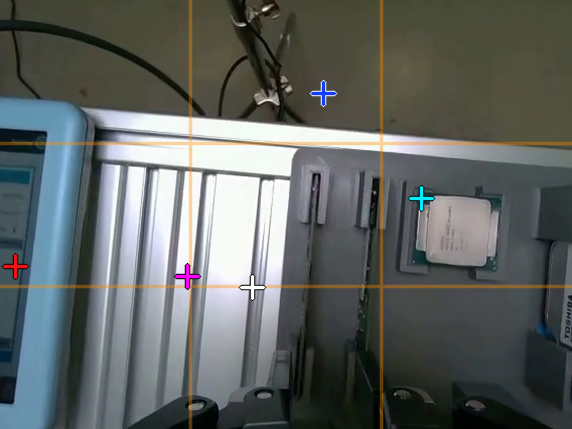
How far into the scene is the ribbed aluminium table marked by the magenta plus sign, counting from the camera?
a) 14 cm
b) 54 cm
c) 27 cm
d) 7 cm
c
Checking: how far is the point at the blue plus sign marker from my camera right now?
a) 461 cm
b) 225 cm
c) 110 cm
c
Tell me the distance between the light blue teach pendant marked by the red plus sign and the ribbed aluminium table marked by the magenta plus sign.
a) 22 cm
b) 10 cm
b
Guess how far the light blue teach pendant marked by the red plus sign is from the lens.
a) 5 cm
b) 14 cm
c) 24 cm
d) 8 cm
c
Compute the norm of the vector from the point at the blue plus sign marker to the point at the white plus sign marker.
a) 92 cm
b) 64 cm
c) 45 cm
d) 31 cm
a
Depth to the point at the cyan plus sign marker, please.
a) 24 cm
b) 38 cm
a
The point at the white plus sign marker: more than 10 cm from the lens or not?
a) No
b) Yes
b
